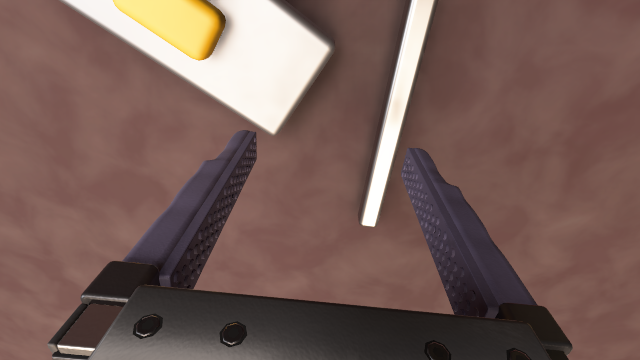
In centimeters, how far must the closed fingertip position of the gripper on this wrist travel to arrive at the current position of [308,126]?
5.8

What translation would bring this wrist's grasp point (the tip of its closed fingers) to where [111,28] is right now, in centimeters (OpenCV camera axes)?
(-12.1, -6.9, 0.1)

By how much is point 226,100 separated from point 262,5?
0.188ft

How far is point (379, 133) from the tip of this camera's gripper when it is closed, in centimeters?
5.3

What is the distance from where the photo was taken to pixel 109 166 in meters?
0.24

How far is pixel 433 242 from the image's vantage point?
0.12 m

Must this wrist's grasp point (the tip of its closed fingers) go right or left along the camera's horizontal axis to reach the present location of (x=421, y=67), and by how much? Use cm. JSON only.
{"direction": "right", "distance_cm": 5.9}

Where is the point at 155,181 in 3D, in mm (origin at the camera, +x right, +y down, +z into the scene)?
(-133, 1, 247)

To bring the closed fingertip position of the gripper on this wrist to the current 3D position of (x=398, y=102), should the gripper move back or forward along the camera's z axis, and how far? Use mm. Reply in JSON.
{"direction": "forward", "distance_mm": 23}

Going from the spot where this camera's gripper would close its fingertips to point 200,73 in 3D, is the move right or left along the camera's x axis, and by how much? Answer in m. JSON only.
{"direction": "left", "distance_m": 0.076}

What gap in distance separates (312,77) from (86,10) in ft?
0.41

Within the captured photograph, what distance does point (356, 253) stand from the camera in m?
0.28

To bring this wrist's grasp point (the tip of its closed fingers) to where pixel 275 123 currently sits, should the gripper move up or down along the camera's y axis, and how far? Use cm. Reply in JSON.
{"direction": "up", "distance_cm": 2.1}

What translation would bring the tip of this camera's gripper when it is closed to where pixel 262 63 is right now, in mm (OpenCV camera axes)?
(-39, -52, 7)

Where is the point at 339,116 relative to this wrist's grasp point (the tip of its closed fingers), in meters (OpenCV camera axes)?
(0.008, -0.030, 0.046)

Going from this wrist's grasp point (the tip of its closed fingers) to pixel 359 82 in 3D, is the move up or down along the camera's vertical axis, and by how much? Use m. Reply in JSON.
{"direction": "up", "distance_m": 0.050}

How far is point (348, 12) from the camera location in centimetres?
18.1

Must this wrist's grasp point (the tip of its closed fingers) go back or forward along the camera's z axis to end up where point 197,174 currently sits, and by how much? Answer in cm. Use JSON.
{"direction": "back", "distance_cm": 4.8}

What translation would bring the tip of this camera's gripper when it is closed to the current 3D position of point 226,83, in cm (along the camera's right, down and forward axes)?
(-6.1, -4.3, 1.4)

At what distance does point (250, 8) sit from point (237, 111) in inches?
2.28
